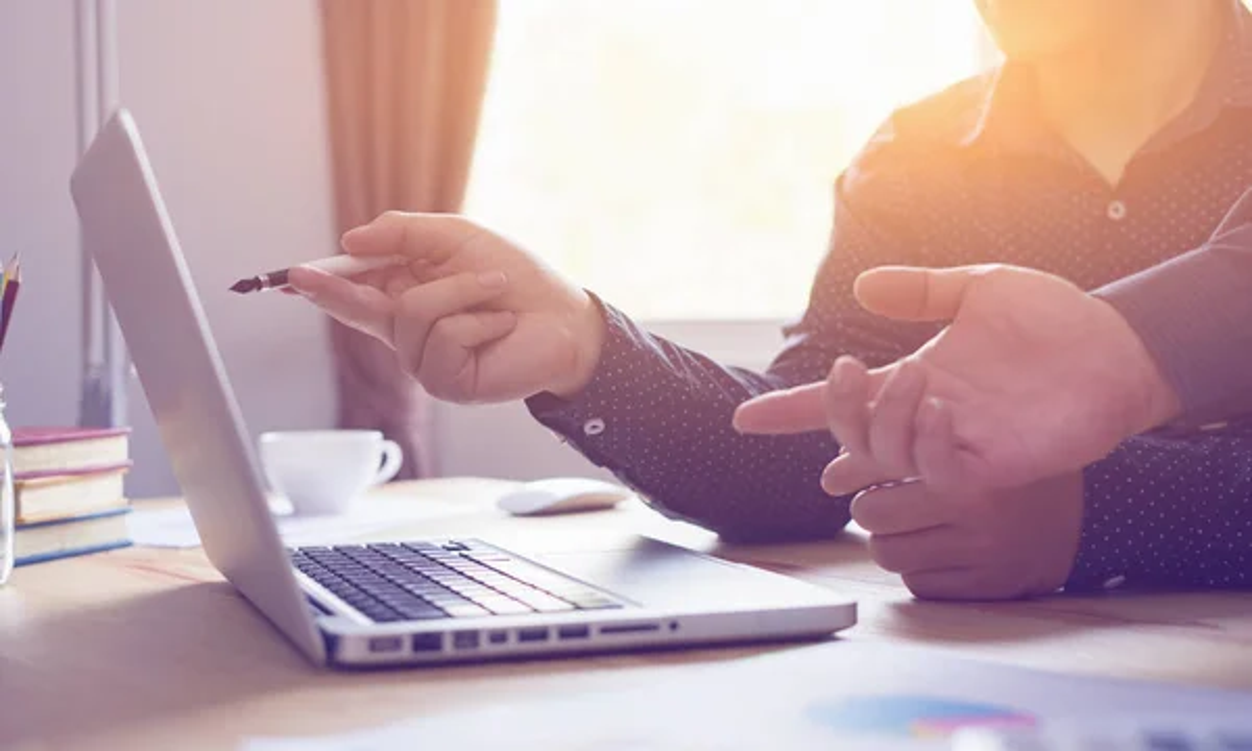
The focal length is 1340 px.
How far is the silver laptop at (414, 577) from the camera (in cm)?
67.4
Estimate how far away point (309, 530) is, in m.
1.235
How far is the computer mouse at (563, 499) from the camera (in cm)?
129.9
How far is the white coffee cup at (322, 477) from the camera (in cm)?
133.6
